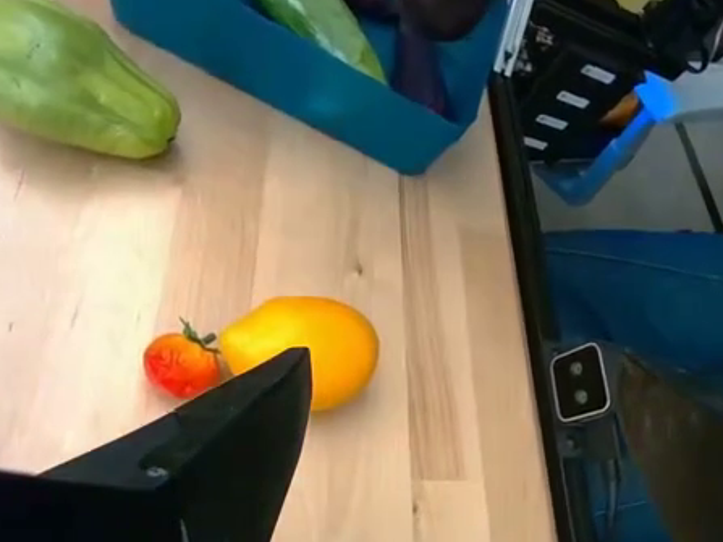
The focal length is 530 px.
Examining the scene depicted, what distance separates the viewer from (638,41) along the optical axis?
0.580 metres

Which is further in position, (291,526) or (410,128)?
(410,128)

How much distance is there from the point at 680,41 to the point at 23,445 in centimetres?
70.6

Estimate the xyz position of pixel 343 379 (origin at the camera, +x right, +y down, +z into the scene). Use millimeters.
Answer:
(-8, 52, 253)

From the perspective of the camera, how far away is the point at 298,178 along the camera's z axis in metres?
0.358

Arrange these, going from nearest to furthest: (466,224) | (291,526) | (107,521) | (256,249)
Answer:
(107,521), (291,526), (256,249), (466,224)

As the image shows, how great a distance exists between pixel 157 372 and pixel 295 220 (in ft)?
0.432

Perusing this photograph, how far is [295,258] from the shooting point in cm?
32.8

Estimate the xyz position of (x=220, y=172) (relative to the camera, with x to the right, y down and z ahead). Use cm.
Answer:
(-8.7, -6.2, 33.9)

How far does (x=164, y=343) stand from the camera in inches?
9.97

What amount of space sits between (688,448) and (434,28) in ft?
1.088

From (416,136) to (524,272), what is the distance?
13.1cm

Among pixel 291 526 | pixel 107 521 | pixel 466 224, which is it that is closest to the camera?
pixel 107 521

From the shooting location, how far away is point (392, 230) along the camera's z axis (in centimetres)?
36.4

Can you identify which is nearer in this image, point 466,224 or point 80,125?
point 80,125

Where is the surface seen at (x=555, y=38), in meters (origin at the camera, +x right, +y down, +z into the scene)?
(0.216, -0.260, 0.566)

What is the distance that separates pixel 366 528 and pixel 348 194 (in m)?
0.210

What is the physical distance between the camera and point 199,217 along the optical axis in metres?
0.320

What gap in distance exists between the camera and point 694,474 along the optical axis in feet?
0.243

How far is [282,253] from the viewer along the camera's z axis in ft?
1.073

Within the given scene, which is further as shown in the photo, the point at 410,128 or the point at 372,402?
the point at 410,128

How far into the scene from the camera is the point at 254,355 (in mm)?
246

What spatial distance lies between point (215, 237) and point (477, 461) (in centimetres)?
20.4
